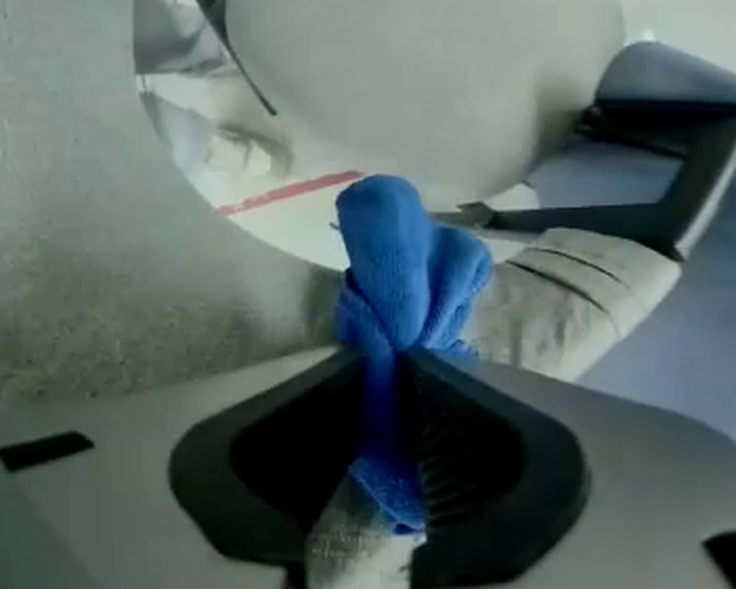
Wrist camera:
> Estimate, in the real 3D scene, the distance from the armrest at column 661, row 141 to the bunched blue cloth at column 399, row 267.
A) 39 cm
B) 24 cm
B
> depth from camera for the bunched blue cloth at column 399, row 267
A) 6 cm
B) 11 cm
C) 19 cm
B
> From where this photo was taken, how far away is the armrest at column 661, row 141?
A) 16 cm
B) 36 cm
A
> closest to cam between the surface at column 160, row 149 and the surface at column 284, row 162?
A) the surface at column 160, row 149
B) the surface at column 284, row 162
A
> Depth of the surface at column 615, row 172 from the viewer?
A) 50 cm
B) 33 cm
C) 76 cm
D) 22 cm
D
> So how much further back is the surface at column 206, row 80 than the surface at column 669, row 95, then?
A) 172 cm
B) 92 cm
C) 49 cm
C
> Which one's further back, the surface at column 663, row 281 or the surface at column 577, row 68?
A) the surface at column 663, row 281
B) the surface at column 577, row 68
B
